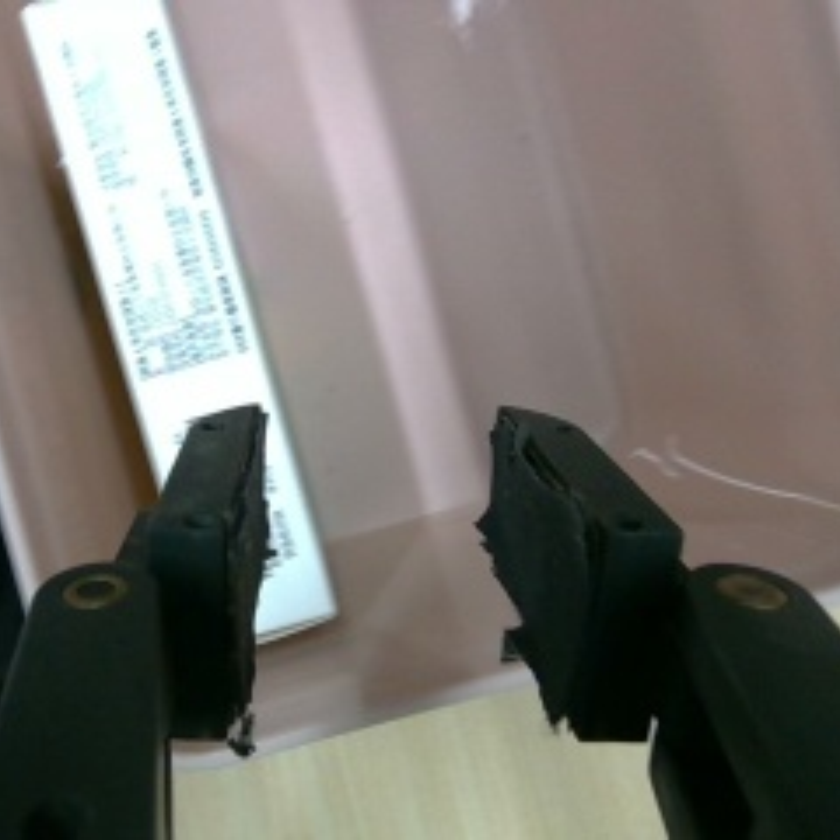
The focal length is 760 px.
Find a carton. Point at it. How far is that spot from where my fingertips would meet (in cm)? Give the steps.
Where the fingertips would meet: at (374, 463), depth: about 11.2 cm
Carton: at (176, 299), depth: about 15.6 cm
Forward = object depth - fingertip depth = 15.6 - 11.2 = 4.4 cm
Right of the fingertips: about -3.7 cm
Down from the fingertips: about -3.1 cm
Straight-line distance = sqrt(forward^2 + right^2 + down^2) = sqrt(4.4^2 + (-3.7)^2 + (-3.1)^2) = 6.5 cm
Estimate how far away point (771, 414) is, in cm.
15.8
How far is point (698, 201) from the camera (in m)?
0.171
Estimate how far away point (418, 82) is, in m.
0.247
